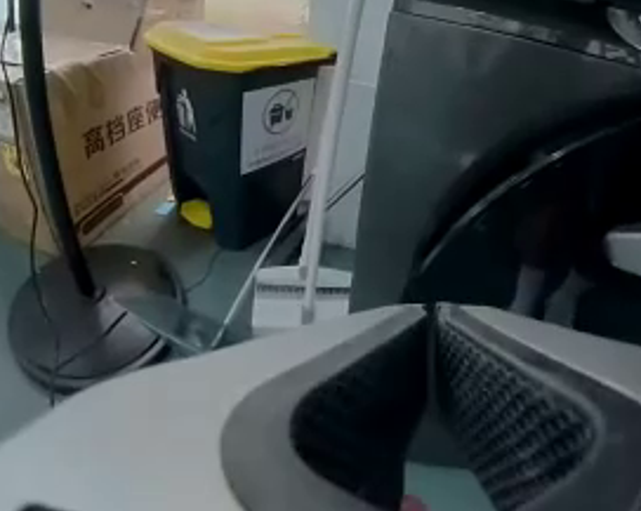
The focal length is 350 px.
Quick one: depth of point <177, 60>? Point <177, 60> sits about 29.8 in away.
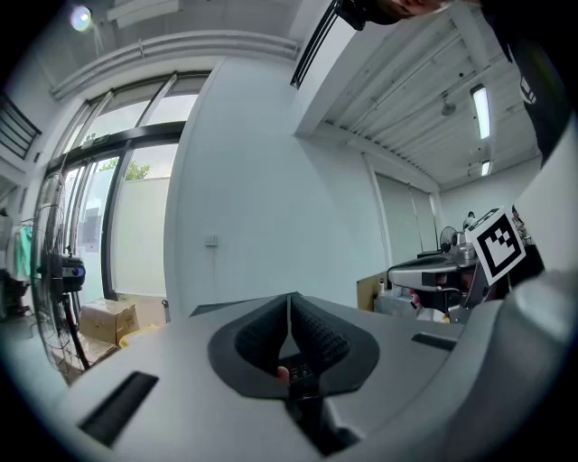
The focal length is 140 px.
Quick one: depth of point <262, 113>? Point <262, 113> sits about 53.4 in away.
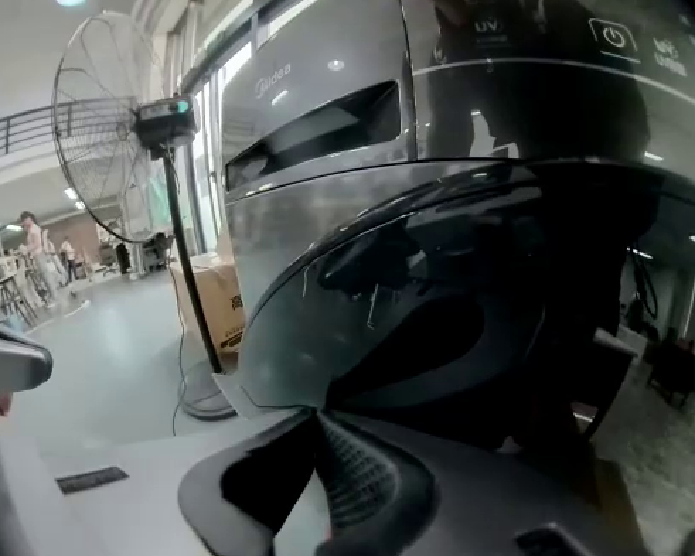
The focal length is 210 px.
Quick one: depth of point <230, 297>? Point <230, 297> sits about 39.3 in away.
